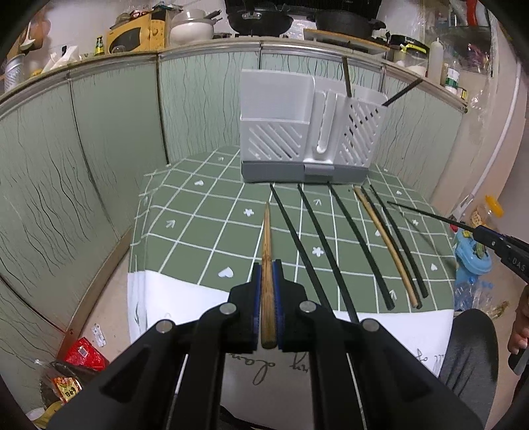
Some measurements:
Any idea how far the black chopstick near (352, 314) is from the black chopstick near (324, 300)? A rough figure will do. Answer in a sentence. The black chopstick near (352, 314) and the black chopstick near (324, 300) are 34 millimeters apart.
